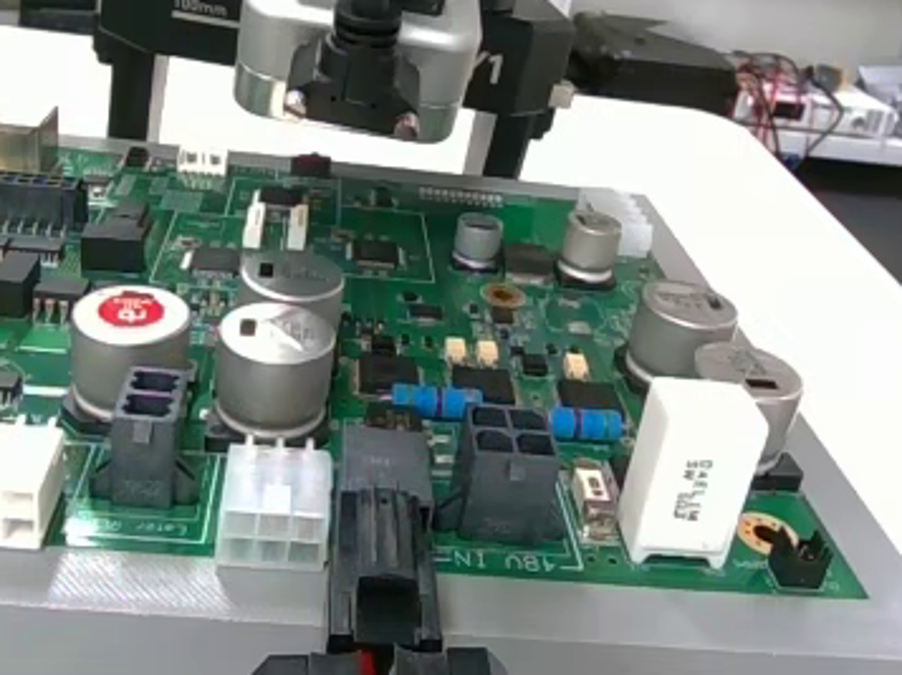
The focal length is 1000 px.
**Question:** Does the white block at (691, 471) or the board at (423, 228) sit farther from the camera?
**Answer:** The board

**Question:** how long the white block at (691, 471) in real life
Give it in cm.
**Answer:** 2.3 cm

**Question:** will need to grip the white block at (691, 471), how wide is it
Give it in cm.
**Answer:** 1.5 cm

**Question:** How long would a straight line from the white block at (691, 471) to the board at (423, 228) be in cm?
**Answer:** 11.4 cm

